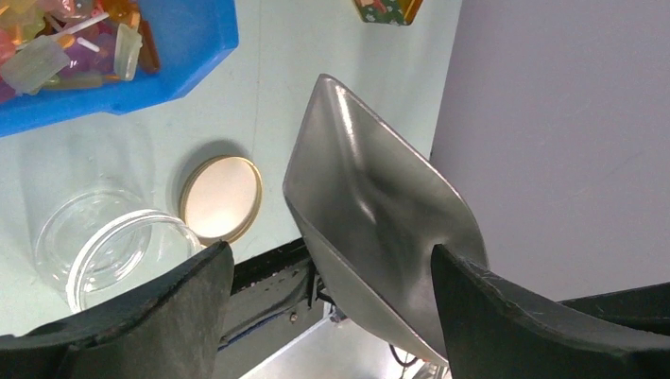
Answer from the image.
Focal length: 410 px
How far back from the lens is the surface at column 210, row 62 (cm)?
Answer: approximately 20.7 cm
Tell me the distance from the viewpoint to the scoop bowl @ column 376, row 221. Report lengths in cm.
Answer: approximately 18.5 cm
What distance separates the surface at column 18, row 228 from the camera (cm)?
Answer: approximately 24.4 cm
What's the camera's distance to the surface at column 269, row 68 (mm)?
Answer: approximately 372 mm
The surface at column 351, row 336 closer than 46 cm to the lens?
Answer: nope
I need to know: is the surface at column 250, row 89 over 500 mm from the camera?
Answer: nope
